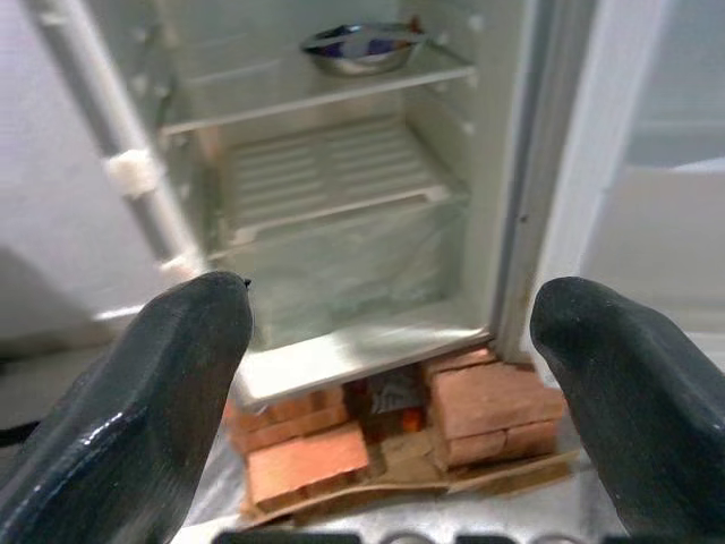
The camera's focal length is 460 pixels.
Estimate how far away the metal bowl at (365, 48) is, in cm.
54.7
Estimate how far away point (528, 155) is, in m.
0.521
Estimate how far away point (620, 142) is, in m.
0.392
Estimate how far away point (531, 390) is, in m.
0.723
